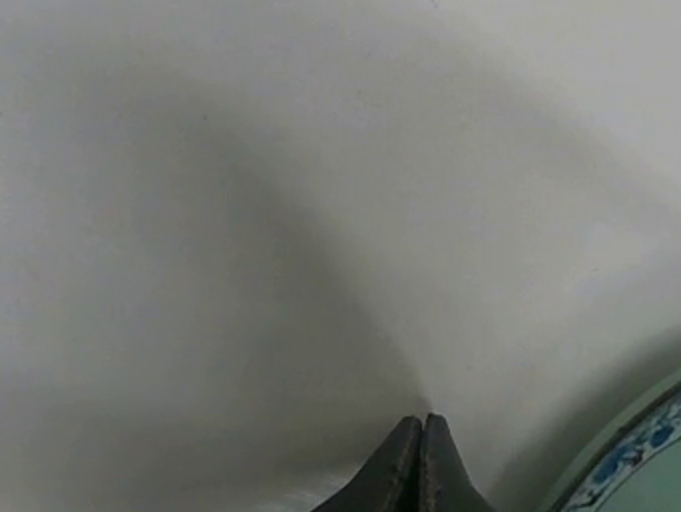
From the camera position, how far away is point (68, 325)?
0.127 meters

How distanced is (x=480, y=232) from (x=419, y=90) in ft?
0.092

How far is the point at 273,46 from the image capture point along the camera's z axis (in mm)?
131

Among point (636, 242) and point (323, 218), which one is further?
point (636, 242)

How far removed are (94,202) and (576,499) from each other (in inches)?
4.24

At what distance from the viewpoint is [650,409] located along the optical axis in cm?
15.4

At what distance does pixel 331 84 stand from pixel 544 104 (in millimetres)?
42

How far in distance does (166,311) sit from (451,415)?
0.188 feet

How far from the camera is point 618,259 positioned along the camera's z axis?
15.8cm

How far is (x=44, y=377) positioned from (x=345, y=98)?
66 mm

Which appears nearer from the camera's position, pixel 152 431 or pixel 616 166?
pixel 152 431

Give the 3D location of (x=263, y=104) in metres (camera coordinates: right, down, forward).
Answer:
(-0.012, -0.024, 0.132)

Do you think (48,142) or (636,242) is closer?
(48,142)

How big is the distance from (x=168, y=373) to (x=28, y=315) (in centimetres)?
2.3

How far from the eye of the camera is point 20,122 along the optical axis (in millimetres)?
122

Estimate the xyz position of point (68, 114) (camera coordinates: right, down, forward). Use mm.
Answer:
(-39, -20, 123)

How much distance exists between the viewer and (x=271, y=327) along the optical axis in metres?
0.137

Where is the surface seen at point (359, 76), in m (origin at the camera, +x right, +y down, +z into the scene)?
(0.004, -0.030, 0.136)

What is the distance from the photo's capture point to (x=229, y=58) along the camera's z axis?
0.423 feet

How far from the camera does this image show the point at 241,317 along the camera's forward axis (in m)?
0.135

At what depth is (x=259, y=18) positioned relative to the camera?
130 mm
